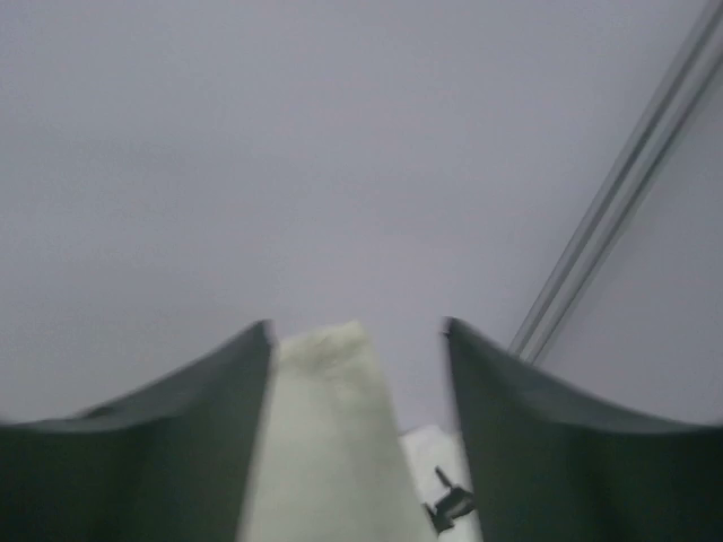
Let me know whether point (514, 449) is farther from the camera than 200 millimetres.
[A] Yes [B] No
B

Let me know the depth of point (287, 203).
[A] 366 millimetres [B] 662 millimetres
A

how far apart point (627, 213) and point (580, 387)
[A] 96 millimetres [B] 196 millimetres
B

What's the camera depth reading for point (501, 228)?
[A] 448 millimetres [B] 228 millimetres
A

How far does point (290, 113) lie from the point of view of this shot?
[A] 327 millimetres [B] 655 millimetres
A

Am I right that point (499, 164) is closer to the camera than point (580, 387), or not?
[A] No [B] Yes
B

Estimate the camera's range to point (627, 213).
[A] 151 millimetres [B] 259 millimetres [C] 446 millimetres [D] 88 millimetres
C

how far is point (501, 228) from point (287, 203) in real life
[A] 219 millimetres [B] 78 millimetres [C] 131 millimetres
A

